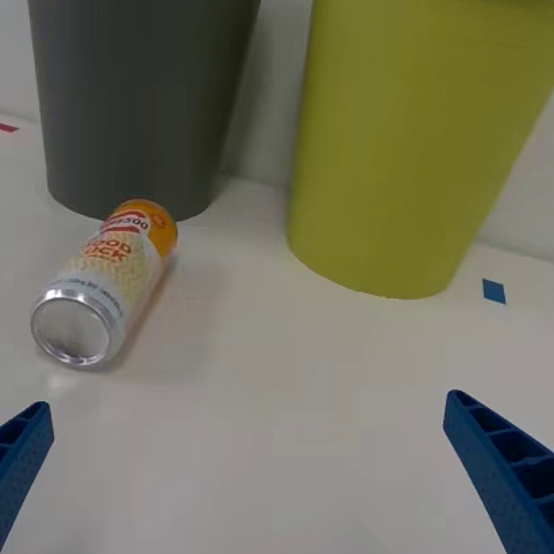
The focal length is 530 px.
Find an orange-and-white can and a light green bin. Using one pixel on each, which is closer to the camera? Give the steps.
Orange-and-white can: pixel (104, 281), depth ≈ 29.4 cm
Light green bin: pixel (423, 124), depth ≈ 34.9 cm
Compare the depths: 29.4 < 34.9
Closer to the camera: orange-and-white can
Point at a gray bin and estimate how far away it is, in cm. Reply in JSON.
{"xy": [139, 56], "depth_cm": 38.2}
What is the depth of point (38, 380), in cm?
29.0
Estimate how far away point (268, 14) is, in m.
0.507
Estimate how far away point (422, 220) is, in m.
0.389
